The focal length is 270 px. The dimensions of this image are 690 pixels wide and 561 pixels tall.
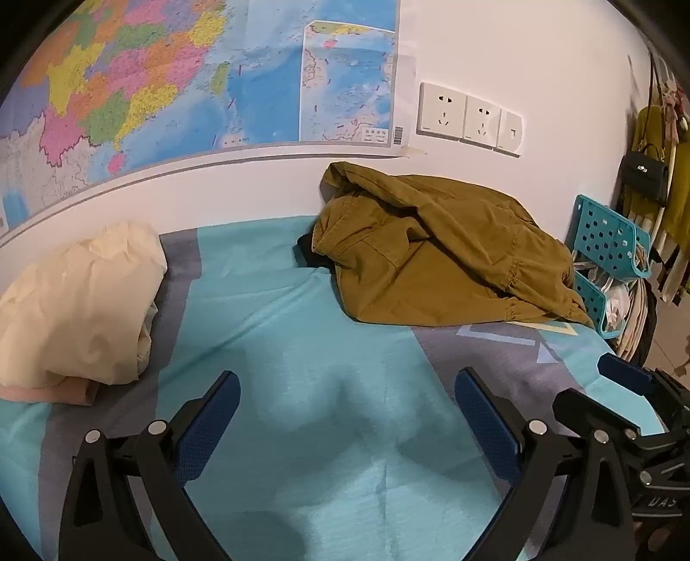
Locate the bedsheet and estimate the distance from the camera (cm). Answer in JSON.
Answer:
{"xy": [268, 311], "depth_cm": 28.4}

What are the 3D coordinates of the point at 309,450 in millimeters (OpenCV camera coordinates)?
(-28, 118, 177)

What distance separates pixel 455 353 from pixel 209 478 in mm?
261

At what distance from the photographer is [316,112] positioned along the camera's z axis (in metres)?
0.32

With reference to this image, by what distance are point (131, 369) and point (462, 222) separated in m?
0.45

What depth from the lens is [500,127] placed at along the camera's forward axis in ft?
1.34

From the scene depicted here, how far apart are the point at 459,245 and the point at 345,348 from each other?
196 millimetres

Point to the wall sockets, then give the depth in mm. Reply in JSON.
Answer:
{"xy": [467, 116], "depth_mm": 384}

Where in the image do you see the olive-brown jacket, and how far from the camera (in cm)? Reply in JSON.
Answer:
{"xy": [436, 255], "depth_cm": 32.4}

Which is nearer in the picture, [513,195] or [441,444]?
[441,444]

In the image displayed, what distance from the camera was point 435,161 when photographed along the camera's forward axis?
42.6 centimetres

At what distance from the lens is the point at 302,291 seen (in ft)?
1.04

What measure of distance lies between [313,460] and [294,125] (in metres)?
0.40

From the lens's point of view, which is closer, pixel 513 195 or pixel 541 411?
pixel 541 411

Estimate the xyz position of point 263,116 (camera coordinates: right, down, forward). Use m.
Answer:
(-0.116, -0.250, 0.296)

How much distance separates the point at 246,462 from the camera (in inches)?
6.35

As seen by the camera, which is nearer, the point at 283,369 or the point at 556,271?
the point at 283,369

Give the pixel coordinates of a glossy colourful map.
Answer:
(172, 77)

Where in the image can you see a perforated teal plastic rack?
(612, 241)

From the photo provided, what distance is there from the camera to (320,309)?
0.30 meters

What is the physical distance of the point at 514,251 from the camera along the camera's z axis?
335 millimetres

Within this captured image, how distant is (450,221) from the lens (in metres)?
0.31
